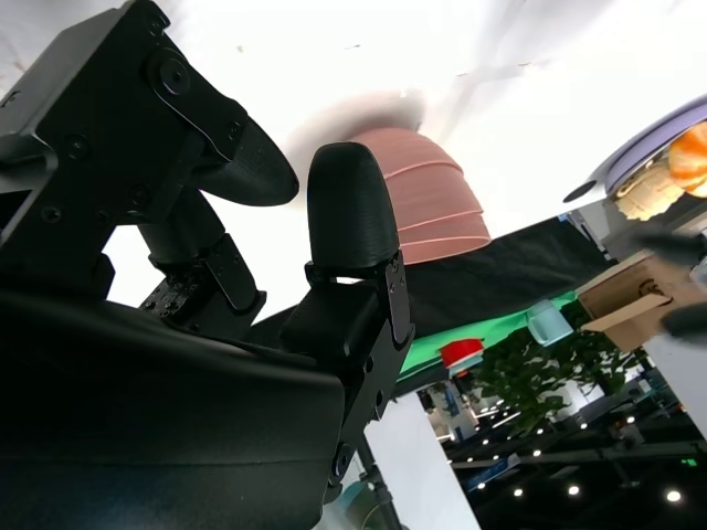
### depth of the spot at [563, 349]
In this image, the depth of the spot at [563, 349] is roughly 372.7 cm.

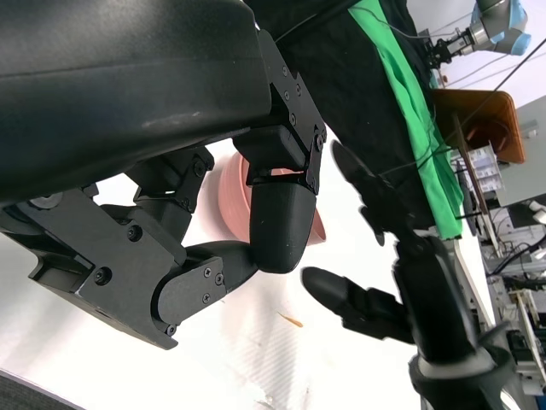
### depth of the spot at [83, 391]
In this image, the depth of the spot at [83, 391] is roughly 19.9 cm.

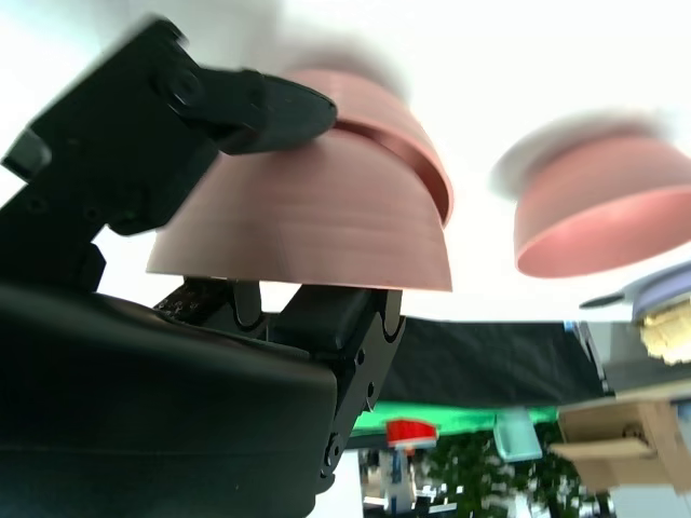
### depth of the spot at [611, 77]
In this image, the depth of the spot at [611, 77] is roughly 23.2 cm.

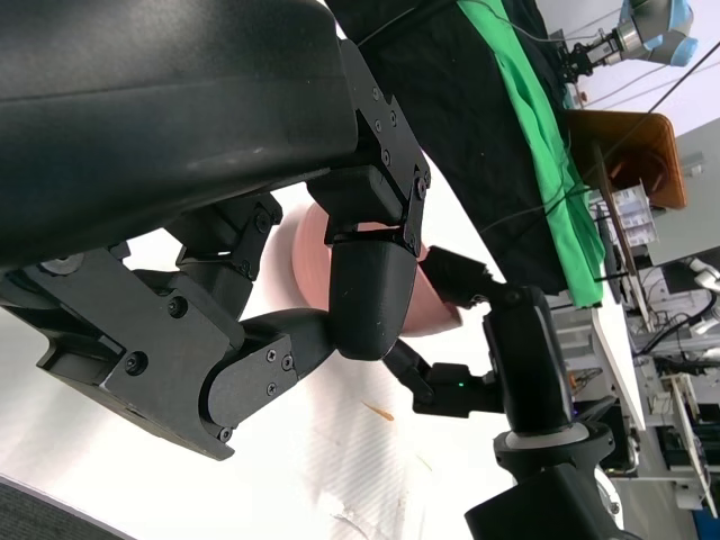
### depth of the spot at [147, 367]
In this image, the depth of the spot at [147, 367] is roughly 8.3 cm.

